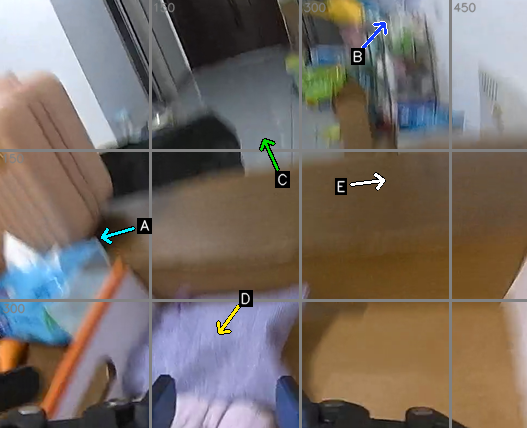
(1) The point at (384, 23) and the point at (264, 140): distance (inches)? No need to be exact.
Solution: Roughly 43 in in a straight line.
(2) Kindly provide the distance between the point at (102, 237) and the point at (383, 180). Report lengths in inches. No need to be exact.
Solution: Somewhere around 14 in.
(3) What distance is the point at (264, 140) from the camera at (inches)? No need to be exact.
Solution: 98 in, roughly.
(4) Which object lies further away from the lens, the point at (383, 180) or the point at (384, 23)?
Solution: The farther one is the point at (384, 23).
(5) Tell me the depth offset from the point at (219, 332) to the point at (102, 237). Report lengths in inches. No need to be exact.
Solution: The gap is 10 in.
